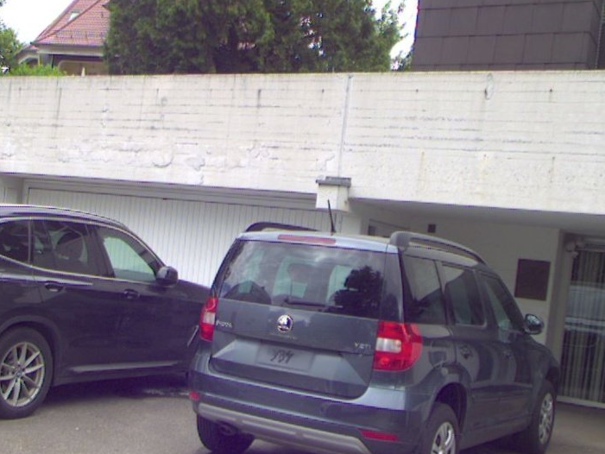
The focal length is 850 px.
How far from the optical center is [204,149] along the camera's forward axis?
10.3 metres

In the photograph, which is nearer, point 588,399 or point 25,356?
point 25,356

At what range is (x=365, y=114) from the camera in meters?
9.42

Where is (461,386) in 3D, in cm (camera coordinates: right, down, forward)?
(102, 100, 559)

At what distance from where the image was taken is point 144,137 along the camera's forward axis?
35.0 feet

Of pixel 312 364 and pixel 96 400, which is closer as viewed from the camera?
pixel 312 364

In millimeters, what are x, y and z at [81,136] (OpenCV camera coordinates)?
(-2924, -1148, 11113)

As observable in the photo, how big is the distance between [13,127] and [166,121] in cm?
256

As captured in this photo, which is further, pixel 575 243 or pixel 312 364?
pixel 575 243

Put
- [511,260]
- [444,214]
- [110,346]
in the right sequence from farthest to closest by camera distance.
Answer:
1. [511,260]
2. [444,214]
3. [110,346]

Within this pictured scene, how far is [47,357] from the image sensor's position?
6.66 metres

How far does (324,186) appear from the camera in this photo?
931 centimetres

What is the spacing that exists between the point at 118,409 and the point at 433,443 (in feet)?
10.5

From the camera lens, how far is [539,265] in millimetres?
10746

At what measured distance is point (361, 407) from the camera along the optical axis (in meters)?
4.98

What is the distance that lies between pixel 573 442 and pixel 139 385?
4401 mm

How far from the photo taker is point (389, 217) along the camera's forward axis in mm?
10698

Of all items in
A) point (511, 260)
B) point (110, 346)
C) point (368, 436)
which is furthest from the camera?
point (511, 260)

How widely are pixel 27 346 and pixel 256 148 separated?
4234 millimetres

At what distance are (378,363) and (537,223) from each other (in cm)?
548

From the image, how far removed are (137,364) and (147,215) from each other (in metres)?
3.88

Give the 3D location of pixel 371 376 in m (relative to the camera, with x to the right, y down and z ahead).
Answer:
(0.40, 0.86, 5.08)

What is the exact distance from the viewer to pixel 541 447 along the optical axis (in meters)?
7.50
